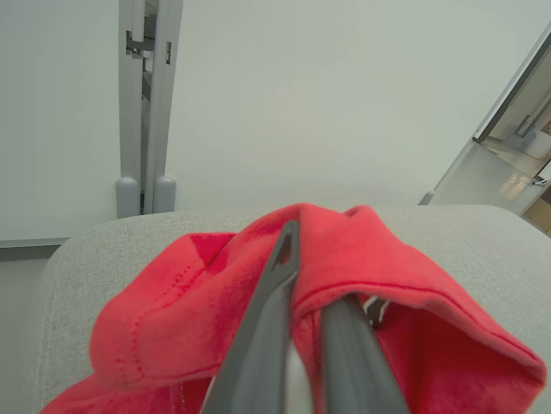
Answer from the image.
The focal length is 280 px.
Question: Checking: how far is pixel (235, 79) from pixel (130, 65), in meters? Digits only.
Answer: 0.178

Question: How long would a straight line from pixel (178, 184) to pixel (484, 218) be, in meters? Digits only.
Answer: 0.745

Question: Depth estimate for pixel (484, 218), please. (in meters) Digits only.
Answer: 0.662

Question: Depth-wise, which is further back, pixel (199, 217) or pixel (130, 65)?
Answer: pixel (130, 65)

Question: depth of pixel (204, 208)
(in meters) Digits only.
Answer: 0.731

